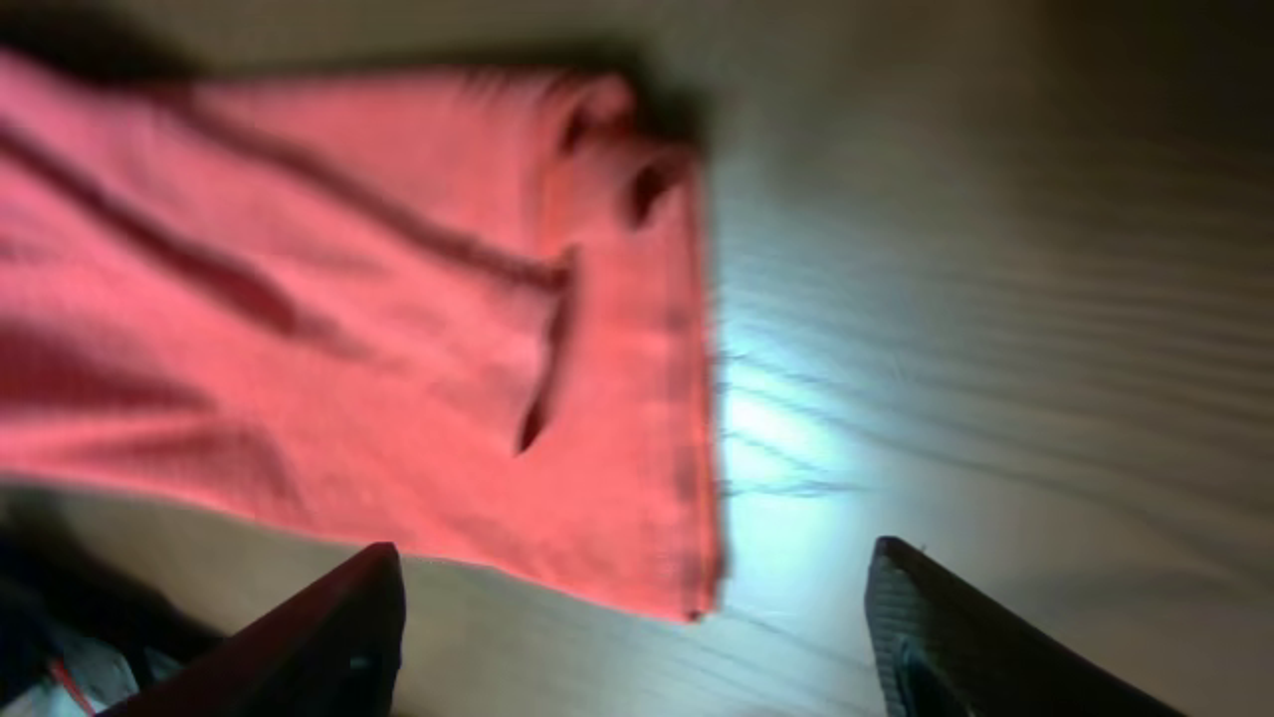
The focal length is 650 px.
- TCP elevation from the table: 3 inches
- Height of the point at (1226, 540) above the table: 0 inches
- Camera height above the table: 6 inches
